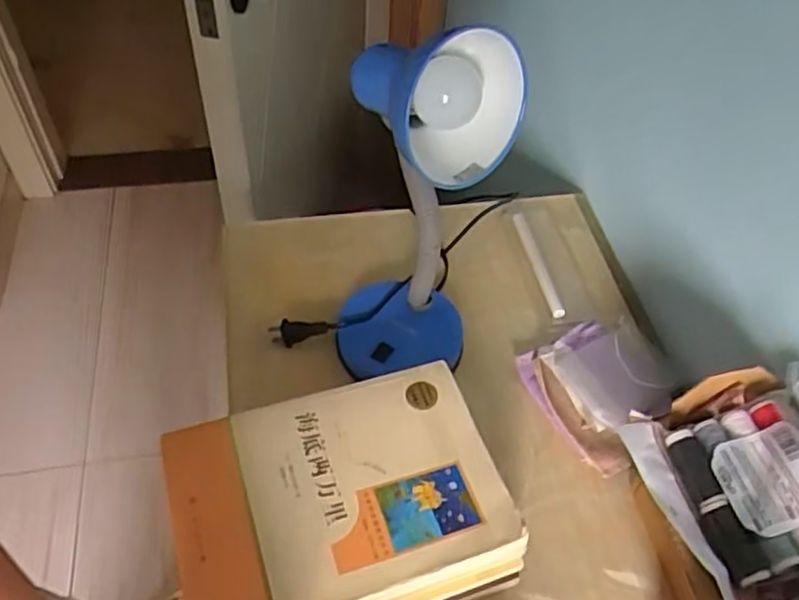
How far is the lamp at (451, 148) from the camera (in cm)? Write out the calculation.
Opposite edges: (442, 33), (422, 365)
Real size ≈ 28.1 cm
Size in the image = √((442 - 422)² + (365 - 33)²) = 333 px
Focal length ≈ 700 px
Distance = focal length × real size / size in the image = 700 × 28.1 / 333 = 59.1 cm
